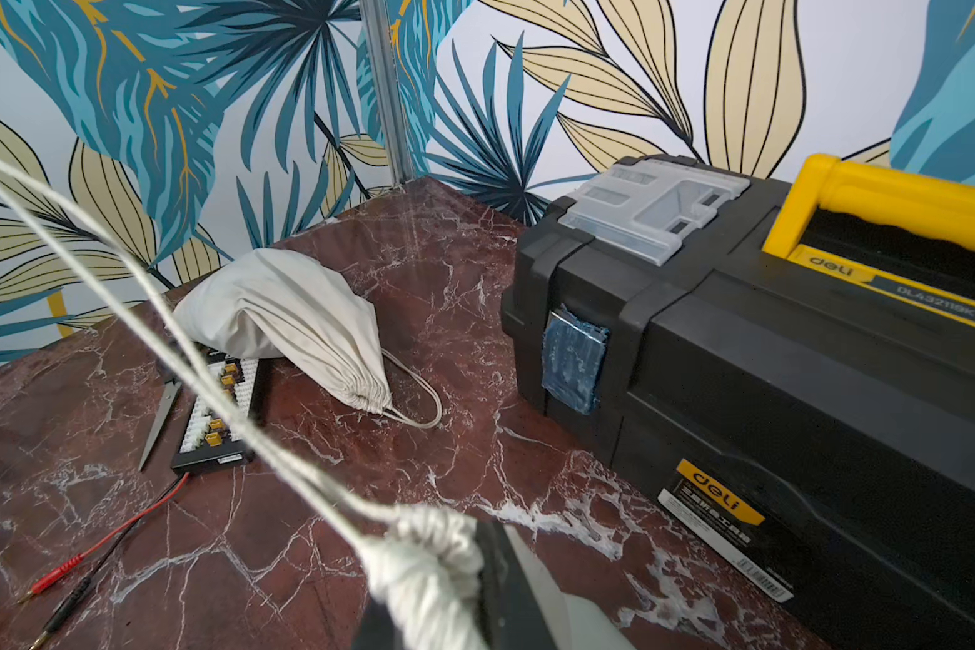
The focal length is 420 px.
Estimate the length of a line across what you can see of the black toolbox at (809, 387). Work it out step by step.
Real span ≈ 18.1 cm
Opposite edges: (710, 544), (872, 289)
Apparent span = √((872 - 710)² + (544 - 289)²) = 302 px
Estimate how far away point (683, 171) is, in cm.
33.8
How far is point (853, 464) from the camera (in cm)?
19.7
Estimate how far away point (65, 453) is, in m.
0.427
